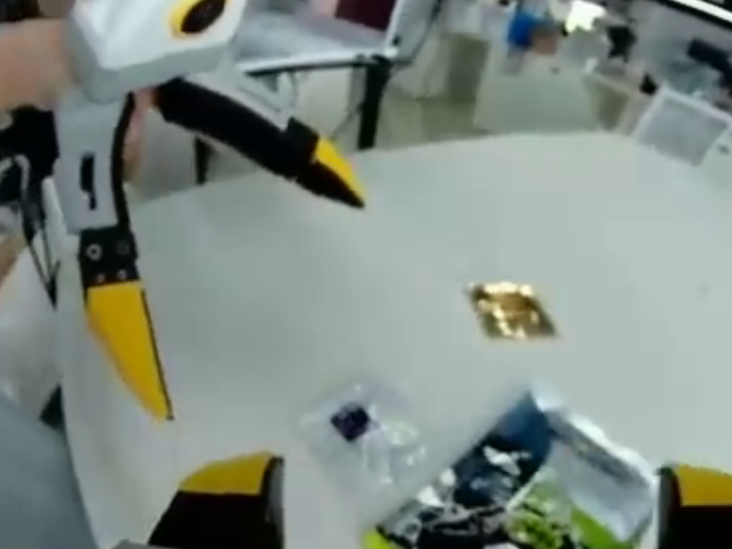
How far into the scene is the surface at (x=383, y=349), counting from the camera, in m? Format: JSON
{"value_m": 0.291}
Give the 3D distance separating the surface at (x=383, y=349) and the surface at (x=653, y=217). (in m) Format: JSON
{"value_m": 0.497}
Judging by depth only, is the surface at (x=653, y=217) nearer to the viewer than the surface at (x=679, y=115)? Format: JSON
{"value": true}
Looking from the camera, how much further away is the surface at (x=292, y=248) than the surface at (x=602, y=462), in m? Format: JSON
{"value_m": 0.166}
Which is closer to where the photo was taken from, the surface at (x=431, y=308) or the surface at (x=465, y=18)? Format: JSON
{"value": "surface at (x=431, y=308)"}
I want to know how far the surface at (x=602, y=462) is from the surface at (x=679, y=115). (in m) Format: JSON
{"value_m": 1.726}
